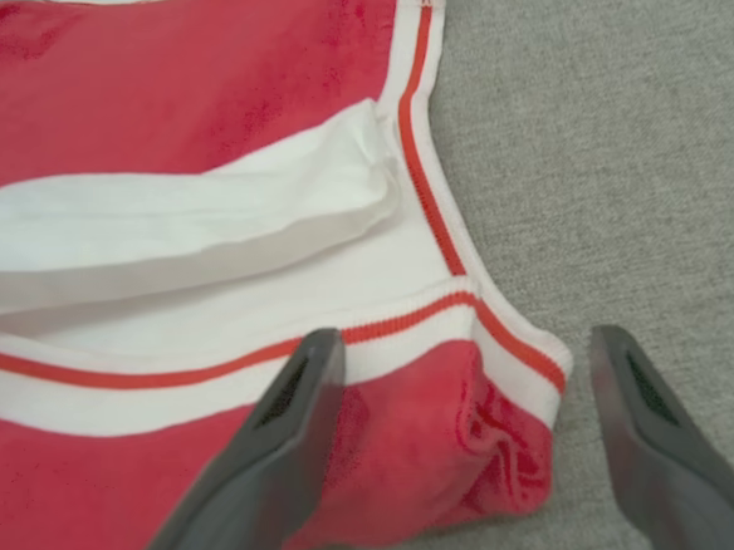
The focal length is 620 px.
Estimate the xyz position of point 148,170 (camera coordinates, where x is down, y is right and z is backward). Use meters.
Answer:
(-0.029, -0.060, -0.181)

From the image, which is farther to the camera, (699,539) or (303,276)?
(303,276)

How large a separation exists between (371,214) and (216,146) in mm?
67

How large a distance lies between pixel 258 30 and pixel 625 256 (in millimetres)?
138

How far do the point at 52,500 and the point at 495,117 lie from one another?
135 millimetres

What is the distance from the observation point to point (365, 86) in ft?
0.596

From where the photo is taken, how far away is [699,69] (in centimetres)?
15.4

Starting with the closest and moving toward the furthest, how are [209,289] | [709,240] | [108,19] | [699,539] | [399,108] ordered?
[699,539], [709,240], [209,289], [399,108], [108,19]

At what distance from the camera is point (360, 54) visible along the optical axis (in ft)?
0.628

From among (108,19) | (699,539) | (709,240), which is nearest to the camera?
(699,539)

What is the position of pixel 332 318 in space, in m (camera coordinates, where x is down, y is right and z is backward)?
(0.009, -0.007, -0.129)

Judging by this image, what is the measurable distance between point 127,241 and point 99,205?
1.5 cm

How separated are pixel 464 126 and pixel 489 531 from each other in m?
0.106

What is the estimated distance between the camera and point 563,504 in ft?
0.344

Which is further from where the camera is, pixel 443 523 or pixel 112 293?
pixel 112 293

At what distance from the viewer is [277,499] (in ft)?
0.263

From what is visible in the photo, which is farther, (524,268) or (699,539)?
(524,268)

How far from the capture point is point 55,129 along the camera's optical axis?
212 millimetres

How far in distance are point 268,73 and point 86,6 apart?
0.399 ft

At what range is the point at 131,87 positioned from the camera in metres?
0.213

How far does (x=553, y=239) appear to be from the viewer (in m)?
0.137

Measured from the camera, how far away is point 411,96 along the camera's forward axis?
0.173m

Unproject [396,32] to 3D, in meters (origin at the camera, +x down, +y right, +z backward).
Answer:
(-0.075, 0.009, -0.193)
